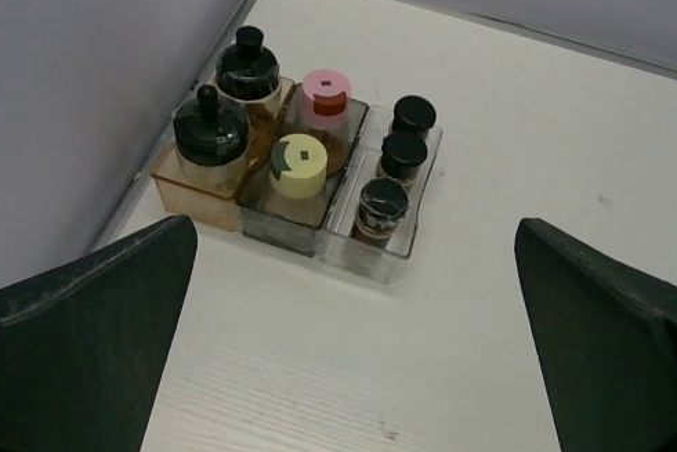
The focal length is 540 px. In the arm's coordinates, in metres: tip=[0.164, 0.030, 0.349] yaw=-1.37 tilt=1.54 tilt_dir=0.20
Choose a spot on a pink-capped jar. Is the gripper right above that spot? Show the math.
Pink-capped jar: at (328, 89)
Where the gripper would land: (302, 451)
Error right in the image: about -0.007 m (measured parallel to the ground, though from here the point appears right of the landing spot)
Error up in the image: about 0.283 m
Image right, in the arm's axes = (cos(yaw), sin(yaw)) = (cos(-1.37), sin(-1.37)) = (0.199, -0.980)
Image up, in the arm's axes = (-sin(yaw), cos(yaw)) = (0.980, 0.199)
Move = error right * image right + error up * image up = -0.007 * (0.199, -0.980) + 0.283 * (0.980, 0.199) = (0.276, 0.063) m
Goal = tip + move = (0.164, 0.030) + (0.276, 0.063) = (0.440, 0.093) m
Length of the move = sqrt(0.276^2 + 0.063^2) = 0.283 m
Lined up (within 0.02 m)? 0.283 >= 0.02, so no
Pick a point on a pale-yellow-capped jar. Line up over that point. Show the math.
Pale-yellow-capped jar: at (300, 166)
Where the gripper would land: (302, 451)
Error right in the image: about -0.024 m
Error up in the image: about 0.193 m
Image right, in the arm's axes = (cos(yaw), sin(yaw)) = (cos(-1.37), sin(-1.37)) = (0.199, -0.980)
Image up, in the arm's axes = (-sin(yaw), cos(yaw)) = (0.980, 0.199)
Move = error right * image right + error up * image up = -0.024 * (0.199, -0.980) + 0.193 * (0.980, 0.199) = (0.184, 0.062) m
Goal = tip + move = (0.164, 0.030) + (0.184, 0.062) = (0.348, 0.092) m
Length of the move = sqrt(0.184^2 + 0.062^2) = 0.194 m
Lined up to begin with (within 0.02 m)? 0.194 >= 0.02, so no
